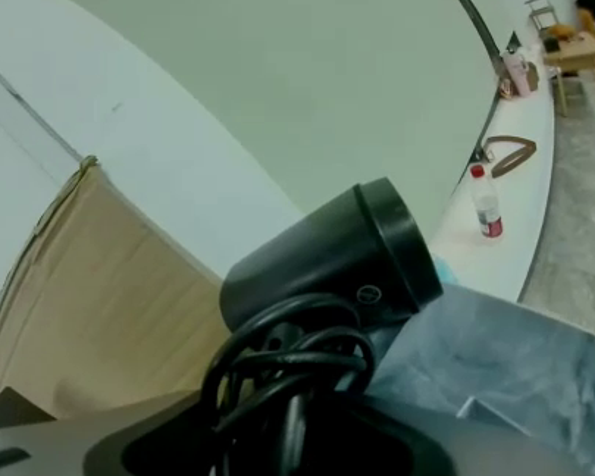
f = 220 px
How far away does the hair dryer located at (332, 263) sit from the point where this was shot?
0.100 meters
distance the hair dryer located at (332, 263) and the spot at pixel (193, 178)
0.110 meters
Please determine whether the spot at pixel (122, 168) is closer to the camera than the spot at pixel (266, 321). Write 1 for yes and 0 for no.
0
What's the distance from my viewpoint to the spot at pixel (162, 256)?
0.126 meters
If you measured straight from the spot at pixel (266, 321) to the spot at pixel (147, 282) with a ruler, what would you get?
0.095 meters
Distance from camera: which is greater, the spot at pixel (147, 282) or the spot at pixel (193, 178)?
The spot at pixel (193, 178)
At what distance from the camera does the spot at pixel (228, 262) appear?
0.155 meters
What's the camera's distance to the spot at pixel (138, 134)?
0.125 meters
